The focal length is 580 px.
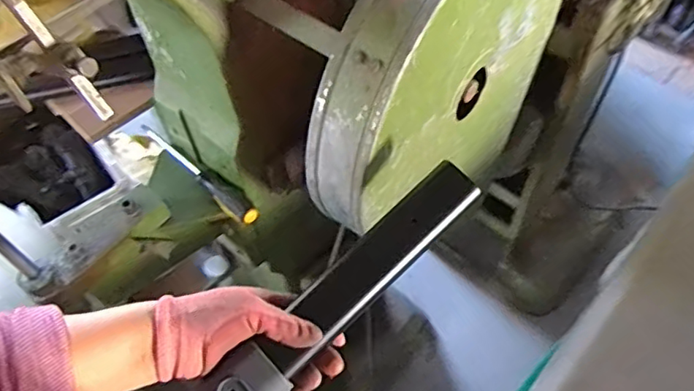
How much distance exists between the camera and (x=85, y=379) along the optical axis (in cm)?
43.1

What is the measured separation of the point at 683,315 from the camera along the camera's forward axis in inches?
27.05

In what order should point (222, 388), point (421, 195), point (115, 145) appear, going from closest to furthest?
point (222, 388) → point (421, 195) → point (115, 145)

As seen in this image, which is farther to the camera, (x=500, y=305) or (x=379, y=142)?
(x=500, y=305)

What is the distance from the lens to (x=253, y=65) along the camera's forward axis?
2.097ft

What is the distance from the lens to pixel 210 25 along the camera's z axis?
57.9 cm

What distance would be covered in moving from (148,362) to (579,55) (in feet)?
2.808

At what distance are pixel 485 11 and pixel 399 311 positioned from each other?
978 millimetres

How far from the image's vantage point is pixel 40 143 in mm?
1581

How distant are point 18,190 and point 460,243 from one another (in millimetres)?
1195

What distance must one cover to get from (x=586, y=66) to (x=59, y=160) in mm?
1331

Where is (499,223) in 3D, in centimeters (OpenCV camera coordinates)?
(39.6, 7.2, 148.7)

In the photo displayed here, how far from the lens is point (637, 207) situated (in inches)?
62.45

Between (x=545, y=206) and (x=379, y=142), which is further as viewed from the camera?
(x=545, y=206)

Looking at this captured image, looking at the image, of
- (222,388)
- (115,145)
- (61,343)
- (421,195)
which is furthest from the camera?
(115,145)

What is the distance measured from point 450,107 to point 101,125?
2.006 feet

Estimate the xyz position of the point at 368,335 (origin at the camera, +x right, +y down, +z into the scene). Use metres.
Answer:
(0.052, 0.333, 1.371)

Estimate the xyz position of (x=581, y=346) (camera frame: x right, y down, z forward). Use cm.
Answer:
(31.1, 20.0, 75.1)

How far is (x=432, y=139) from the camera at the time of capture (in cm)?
64.7

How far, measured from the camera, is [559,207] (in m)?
1.570

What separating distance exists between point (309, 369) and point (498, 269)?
3.754ft

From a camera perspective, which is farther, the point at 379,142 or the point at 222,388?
the point at 379,142

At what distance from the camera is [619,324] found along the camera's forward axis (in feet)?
2.378
